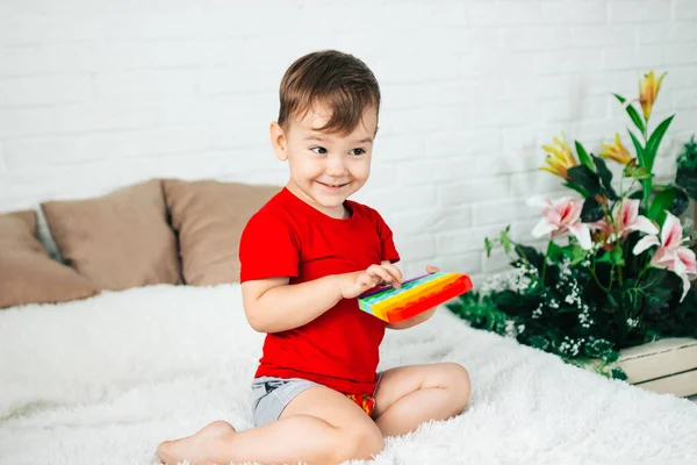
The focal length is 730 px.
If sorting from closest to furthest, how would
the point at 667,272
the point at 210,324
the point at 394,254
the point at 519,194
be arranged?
the point at 394,254 → the point at 210,324 → the point at 667,272 → the point at 519,194

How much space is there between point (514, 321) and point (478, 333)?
307 mm

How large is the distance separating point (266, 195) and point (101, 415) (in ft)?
2.51

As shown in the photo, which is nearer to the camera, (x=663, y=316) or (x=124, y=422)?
(x=124, y=422)

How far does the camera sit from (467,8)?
234 cm

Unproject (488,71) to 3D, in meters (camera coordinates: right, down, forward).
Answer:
(0.46, -0.53, 2.39)

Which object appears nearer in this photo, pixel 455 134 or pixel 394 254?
pixel 394 254

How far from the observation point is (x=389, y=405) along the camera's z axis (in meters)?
1.31

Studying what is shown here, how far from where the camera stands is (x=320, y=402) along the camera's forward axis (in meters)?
1.15

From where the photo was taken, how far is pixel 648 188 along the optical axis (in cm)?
213

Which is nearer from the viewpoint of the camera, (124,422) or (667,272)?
(124,422)

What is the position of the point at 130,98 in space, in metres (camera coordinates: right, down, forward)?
(-0.59, -0.37, 1.98)

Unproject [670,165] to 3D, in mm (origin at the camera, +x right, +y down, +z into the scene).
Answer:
(1190, -247, 2684)

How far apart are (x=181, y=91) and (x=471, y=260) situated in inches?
43.0

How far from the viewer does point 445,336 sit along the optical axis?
179cm

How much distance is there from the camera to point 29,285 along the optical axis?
161 cm

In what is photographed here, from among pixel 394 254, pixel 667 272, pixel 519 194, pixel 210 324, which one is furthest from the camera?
pixel 519 194

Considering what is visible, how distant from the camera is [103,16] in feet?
6.35

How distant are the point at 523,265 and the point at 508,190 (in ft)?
1.39

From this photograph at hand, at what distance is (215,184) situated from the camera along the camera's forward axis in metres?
2.00

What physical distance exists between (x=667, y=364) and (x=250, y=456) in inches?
54.1

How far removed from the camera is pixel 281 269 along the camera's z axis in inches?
46.3

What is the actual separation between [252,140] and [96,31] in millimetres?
507
